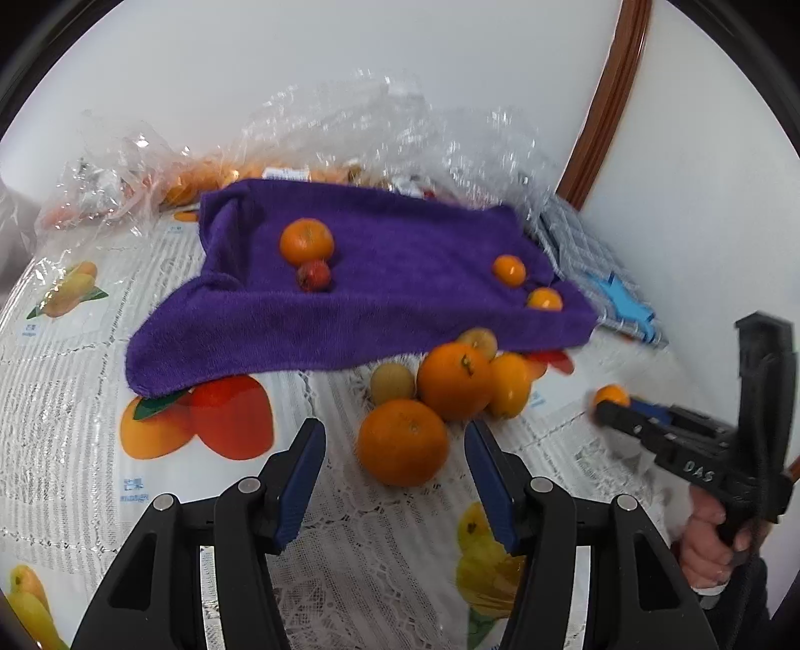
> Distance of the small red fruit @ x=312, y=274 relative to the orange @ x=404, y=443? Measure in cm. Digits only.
12.7
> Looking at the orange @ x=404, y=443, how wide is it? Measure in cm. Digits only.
3.8
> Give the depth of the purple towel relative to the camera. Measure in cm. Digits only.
25.4
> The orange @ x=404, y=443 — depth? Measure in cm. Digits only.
11.7
